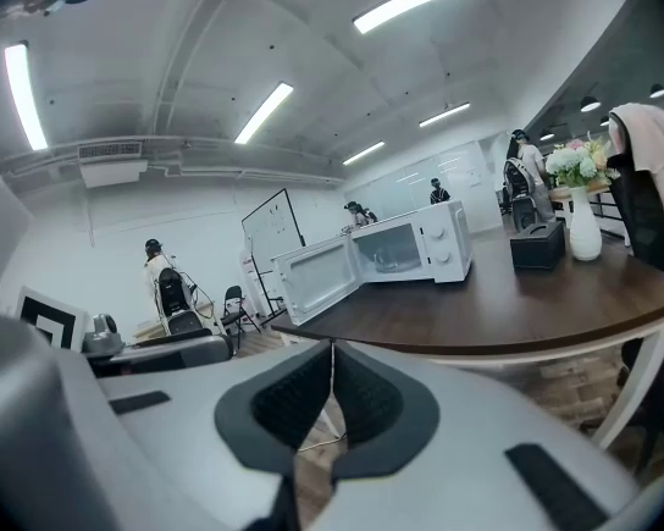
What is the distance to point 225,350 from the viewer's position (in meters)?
0.131

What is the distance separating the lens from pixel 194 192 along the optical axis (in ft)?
9.473

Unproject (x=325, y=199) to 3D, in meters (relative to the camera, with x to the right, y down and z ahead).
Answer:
(-0.211, -2.045, 5.501)

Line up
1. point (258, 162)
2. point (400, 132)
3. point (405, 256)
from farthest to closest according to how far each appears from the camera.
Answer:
point (400, 132) > point (258, 162) > point (405, 256)

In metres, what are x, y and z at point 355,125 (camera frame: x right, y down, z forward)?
(0.659, -3.875, 4.276)

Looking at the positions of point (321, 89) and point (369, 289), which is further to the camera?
point (321, 89)

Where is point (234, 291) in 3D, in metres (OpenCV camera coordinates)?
(-1.523, 0.419, 2.718)

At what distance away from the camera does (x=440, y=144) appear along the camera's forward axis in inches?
159.83

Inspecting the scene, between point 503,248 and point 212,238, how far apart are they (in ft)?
12.709

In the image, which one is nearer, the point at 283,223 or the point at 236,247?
the point at 283,223

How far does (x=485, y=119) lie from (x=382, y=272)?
19.162 feet

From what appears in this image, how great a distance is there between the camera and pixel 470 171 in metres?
3.846

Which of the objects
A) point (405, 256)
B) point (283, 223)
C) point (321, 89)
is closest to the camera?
point (405, 256)

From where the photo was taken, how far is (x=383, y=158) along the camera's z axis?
16.384 ft

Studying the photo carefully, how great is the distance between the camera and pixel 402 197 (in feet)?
16.373

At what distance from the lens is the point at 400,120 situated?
4218 mm

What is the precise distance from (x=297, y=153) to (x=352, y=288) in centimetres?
414.9

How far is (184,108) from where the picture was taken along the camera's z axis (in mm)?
1860

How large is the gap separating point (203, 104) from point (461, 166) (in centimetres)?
592.9

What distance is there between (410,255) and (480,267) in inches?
10.41

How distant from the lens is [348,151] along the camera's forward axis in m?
5.177

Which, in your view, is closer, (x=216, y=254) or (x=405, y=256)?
(x=405, y=256)

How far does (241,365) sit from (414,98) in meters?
5.735
